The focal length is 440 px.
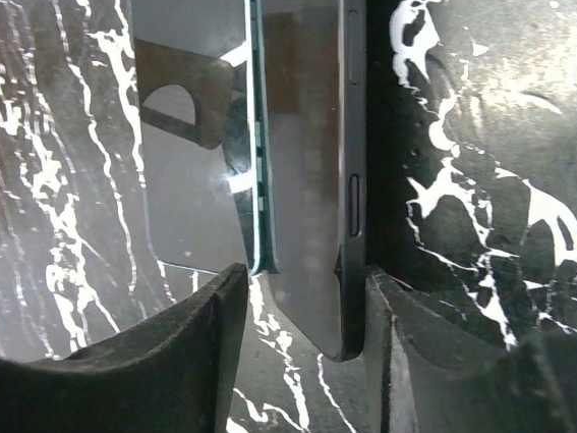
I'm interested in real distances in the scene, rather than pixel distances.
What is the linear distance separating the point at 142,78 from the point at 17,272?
8.78 inches

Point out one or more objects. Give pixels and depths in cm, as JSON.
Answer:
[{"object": "phone", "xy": [191, 126], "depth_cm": 19.5}, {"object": "case", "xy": [309, 157], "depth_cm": 14.6}]

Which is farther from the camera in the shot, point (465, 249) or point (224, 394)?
point (465, 249)

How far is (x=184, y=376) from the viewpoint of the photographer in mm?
87

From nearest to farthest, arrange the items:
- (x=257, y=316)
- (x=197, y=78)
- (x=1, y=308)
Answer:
(x=197, y=78)
(x=257, y=316)
(x=1, y=308)

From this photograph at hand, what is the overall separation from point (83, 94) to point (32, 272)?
0.503 feet

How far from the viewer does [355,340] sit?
145 mm

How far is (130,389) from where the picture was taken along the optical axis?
63 mm

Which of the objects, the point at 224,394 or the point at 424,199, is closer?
the point at 224,394

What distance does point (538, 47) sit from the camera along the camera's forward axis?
121 mm

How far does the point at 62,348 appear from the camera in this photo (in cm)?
33.0

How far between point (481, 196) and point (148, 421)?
0.115m

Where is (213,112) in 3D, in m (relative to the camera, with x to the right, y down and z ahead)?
(-0.030, -0.042, 0.184)

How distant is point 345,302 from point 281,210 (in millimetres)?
42

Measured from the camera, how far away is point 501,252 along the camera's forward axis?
5.38 inches

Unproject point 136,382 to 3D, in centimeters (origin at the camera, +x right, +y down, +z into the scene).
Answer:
(-2.2, 2.4, 6.5)

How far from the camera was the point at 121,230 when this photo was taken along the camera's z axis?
10.18 inches

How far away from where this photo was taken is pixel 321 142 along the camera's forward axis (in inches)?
5.53
